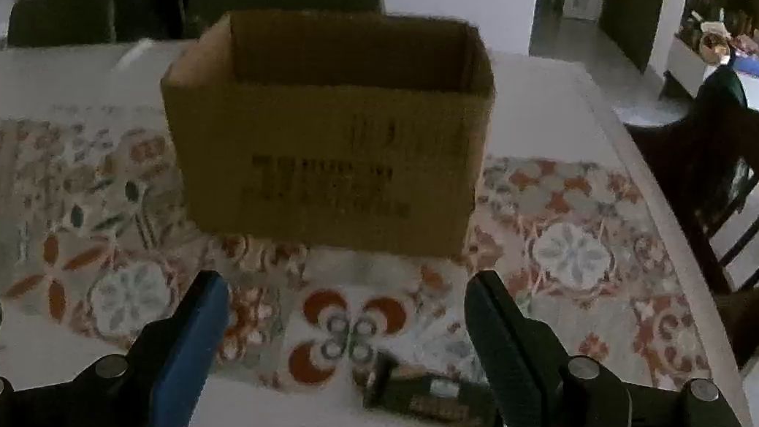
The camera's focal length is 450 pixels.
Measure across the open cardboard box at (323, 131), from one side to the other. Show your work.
Physical size ≈ 20.6 cm
Edge pixels: (312, 246), (336, 11)
Apparent size = √((336 − 312)² + (246 − 11)²) = 236 px
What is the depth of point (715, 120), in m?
0.496
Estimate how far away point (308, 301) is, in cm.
32.4
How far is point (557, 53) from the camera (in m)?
2.581
